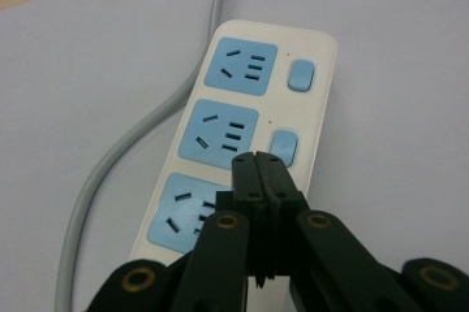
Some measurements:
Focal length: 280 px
<question>gripper aperture needed for the blue switch at pixel [301, 73] in centimetres? Round it. Leave out the unit.</question>
<answer>1</answer>
<question>Tell me how far into the scene the blue switch at pixel [301, 73] sits, measured from the camera. [centimetres] Round it. Leave out the unit.</question>
<answer>15</answer>
<question>Say the depth of the power strip. [centimetres] Round it. Leave out the unit.</question>
<answer>15</answer>
